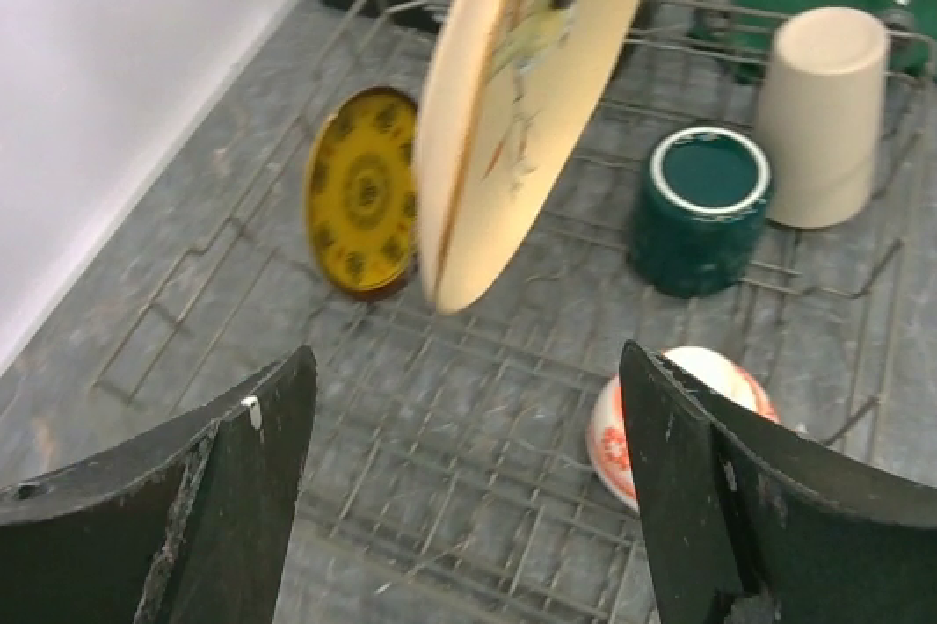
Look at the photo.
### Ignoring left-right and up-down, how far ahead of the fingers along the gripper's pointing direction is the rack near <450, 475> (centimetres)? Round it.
About 11 cm

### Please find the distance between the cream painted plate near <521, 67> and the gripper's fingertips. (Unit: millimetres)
About 187 mm

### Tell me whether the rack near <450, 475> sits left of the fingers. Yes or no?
Yes

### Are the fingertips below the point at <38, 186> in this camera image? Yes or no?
Yes

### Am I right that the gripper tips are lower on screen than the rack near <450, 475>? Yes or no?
No

